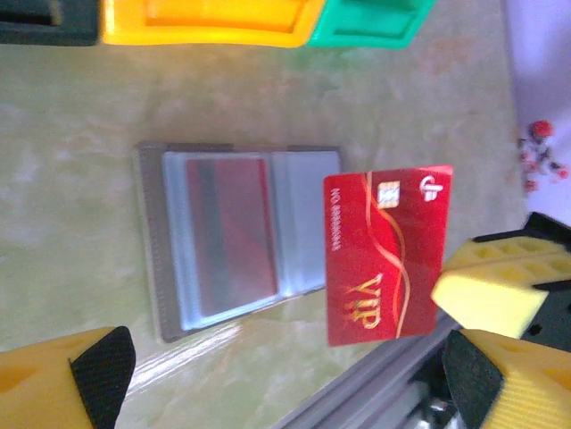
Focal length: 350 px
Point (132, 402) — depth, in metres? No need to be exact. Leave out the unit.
0.17

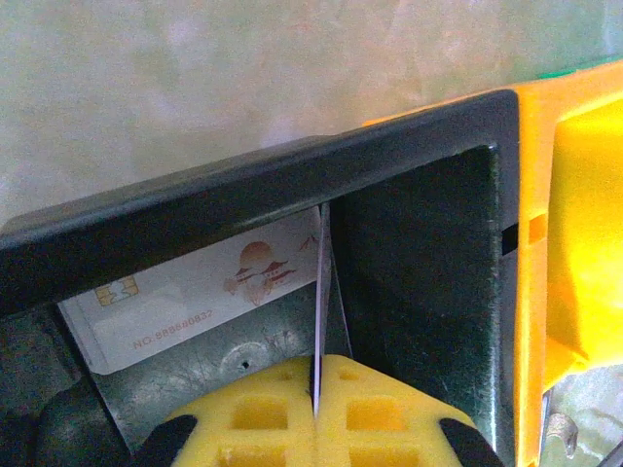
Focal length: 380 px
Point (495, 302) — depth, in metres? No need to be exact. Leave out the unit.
0.10

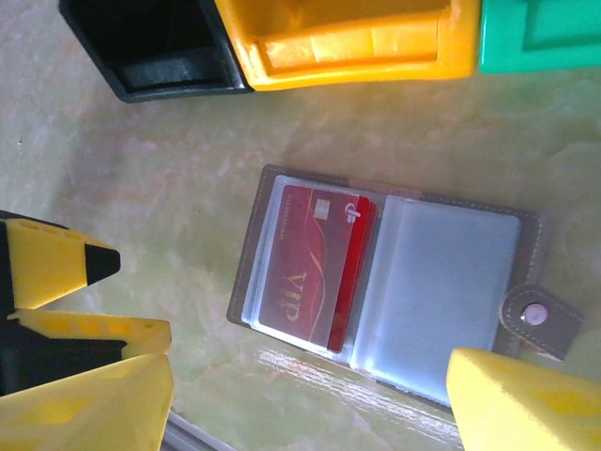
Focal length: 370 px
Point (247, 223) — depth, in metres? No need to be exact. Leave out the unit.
0.24

